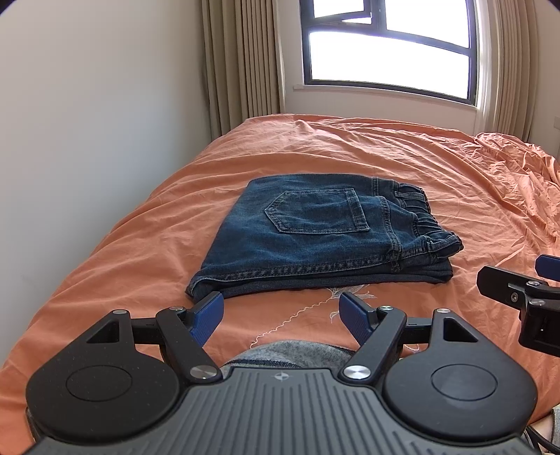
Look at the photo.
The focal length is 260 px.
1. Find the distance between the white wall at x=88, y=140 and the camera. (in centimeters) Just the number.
70
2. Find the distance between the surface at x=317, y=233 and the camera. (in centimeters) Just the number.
32
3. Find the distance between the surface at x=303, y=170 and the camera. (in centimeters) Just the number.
58
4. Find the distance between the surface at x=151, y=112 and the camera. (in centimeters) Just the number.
105
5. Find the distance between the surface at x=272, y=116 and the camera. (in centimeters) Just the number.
105
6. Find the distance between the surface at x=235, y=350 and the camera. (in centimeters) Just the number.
21
